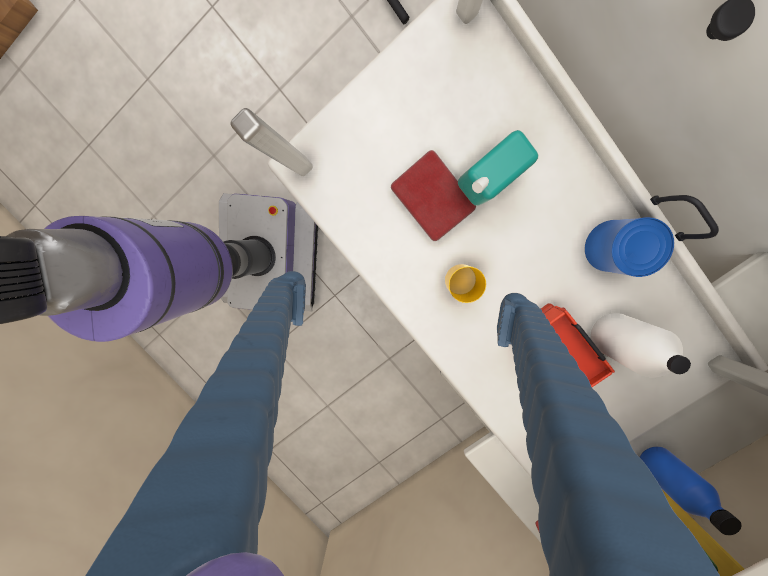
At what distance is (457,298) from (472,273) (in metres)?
0.10

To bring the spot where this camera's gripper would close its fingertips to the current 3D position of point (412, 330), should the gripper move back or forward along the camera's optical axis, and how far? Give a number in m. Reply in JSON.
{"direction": "forward", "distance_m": 0.588}

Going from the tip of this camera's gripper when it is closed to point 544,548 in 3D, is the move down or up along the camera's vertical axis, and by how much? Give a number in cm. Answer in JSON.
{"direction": "down", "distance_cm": 5.4}

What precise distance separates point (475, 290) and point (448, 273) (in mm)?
89

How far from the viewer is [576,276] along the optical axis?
839 millimetres

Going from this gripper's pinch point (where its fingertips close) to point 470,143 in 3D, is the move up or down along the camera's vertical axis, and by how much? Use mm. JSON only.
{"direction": "up", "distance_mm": 401}

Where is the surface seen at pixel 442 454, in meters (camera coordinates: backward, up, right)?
(-1.875, -1.048, 0.368)

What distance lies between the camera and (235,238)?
4.774 feet

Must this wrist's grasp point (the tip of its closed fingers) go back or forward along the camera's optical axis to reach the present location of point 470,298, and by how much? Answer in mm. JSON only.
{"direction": "forward", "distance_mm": 501}

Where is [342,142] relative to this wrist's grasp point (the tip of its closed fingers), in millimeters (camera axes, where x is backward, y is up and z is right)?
(-505, 411, -129)

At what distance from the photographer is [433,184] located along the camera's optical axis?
788 millimetres

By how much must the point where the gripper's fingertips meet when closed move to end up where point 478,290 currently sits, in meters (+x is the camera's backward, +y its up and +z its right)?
(-0.506, 0.010, 0.239)

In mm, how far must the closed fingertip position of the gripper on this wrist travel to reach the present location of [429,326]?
603

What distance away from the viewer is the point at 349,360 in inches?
70.63

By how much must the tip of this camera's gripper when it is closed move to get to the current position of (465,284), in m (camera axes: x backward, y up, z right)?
(-0.553, 0.027, 0.217)

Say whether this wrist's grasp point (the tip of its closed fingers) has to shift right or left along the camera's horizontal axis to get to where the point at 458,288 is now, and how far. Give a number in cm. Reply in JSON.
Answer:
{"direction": "right", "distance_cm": 19.7}

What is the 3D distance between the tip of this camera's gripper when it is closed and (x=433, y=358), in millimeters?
648

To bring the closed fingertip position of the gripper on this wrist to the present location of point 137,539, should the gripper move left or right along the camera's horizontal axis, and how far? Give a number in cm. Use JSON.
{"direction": "left", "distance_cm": 5.8}

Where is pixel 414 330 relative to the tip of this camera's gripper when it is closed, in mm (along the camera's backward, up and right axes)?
(-588, -110, 74)
